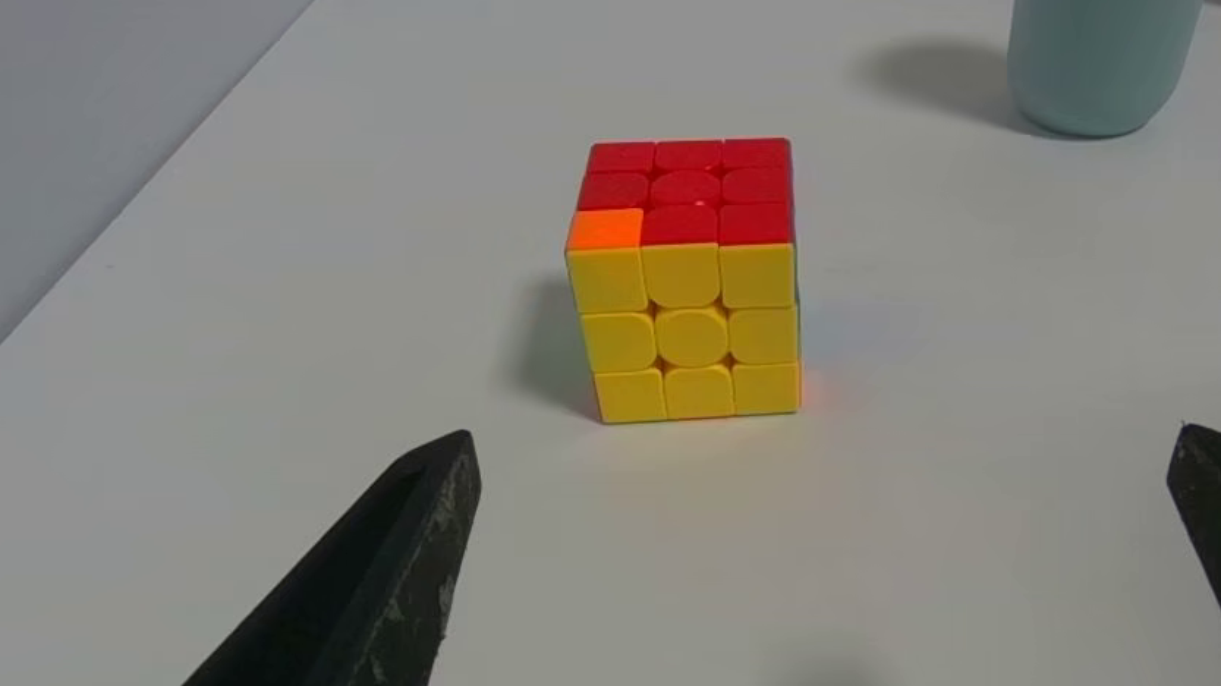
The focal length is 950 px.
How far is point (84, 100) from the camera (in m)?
0.354
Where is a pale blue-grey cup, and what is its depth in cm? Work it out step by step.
Pixel: (1110, 0)
Edges: (1010, 41), (1189, 41)
Size in pixels = 1189 - 1010 = 179 px
Physical size ≈ 6.5 cm
Depth = focal length · physical size / size in pixels = 950 · 6.5 / 179 = 34.5 cm
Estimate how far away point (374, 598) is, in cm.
8.8
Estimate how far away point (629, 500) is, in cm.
24.5
